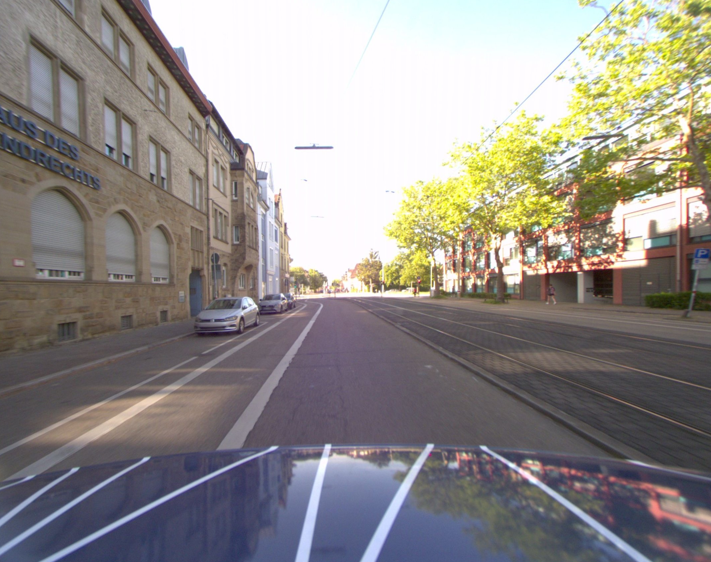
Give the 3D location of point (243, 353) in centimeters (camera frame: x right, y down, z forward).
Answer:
(-318, 204, 817)

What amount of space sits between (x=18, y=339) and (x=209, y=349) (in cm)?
460

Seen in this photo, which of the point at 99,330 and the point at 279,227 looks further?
the point at 279,227

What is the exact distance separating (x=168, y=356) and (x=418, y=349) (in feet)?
22.5

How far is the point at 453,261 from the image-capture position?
53.4m

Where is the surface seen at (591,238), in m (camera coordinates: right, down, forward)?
(18.65, -3.33, 26.21)

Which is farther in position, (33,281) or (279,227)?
(279,227)

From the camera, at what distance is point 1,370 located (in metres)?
5.94

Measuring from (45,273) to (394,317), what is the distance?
525 inches

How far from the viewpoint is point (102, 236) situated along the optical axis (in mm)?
9993

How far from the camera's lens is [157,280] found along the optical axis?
43.0 ft

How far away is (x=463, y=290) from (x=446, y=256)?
9.35 meters

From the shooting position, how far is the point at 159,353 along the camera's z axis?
27.5ft

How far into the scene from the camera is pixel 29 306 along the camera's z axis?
7277mm

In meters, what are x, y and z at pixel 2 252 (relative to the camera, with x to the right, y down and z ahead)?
(-8.70, -0.71, 6.68)

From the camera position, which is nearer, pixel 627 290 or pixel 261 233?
pixel 627 290

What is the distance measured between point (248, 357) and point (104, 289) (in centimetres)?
680

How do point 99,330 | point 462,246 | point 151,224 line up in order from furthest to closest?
point 462,246, point 151,224, point 99,330

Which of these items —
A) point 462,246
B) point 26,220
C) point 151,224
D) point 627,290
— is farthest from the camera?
point 462,246

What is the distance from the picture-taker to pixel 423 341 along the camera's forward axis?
8.72 meters

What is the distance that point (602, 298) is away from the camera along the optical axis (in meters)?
27.0

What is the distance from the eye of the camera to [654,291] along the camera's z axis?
69.8 feet

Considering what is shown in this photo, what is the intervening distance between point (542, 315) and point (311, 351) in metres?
13.9
